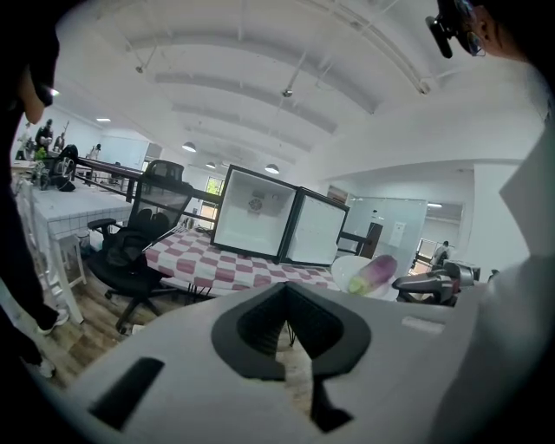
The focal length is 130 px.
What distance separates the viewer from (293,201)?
0.80m

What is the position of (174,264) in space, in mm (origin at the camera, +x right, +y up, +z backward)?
(-484, -201, -491)

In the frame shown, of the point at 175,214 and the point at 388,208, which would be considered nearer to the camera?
the point at 175,214

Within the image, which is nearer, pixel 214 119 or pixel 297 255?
pixel 297 255

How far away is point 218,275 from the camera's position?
55.5 cm

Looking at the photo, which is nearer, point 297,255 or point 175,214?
point 297,255

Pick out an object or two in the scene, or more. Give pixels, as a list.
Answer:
- plate [347, 269]

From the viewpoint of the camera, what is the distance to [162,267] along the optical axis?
471 mm

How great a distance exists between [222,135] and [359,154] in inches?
184.43

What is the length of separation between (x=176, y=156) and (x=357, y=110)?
6460mm

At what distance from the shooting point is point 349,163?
2.60 metres

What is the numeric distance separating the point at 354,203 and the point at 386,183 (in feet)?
6.13

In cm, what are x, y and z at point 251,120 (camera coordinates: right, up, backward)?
(-88.5, 317.8, -346.9)

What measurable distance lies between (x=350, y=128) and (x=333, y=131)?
70.0cm

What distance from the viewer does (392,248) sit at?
9.538ft

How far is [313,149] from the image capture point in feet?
14.00

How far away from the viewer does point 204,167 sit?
482.4cm

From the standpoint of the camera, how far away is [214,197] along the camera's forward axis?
111.5 centimetres
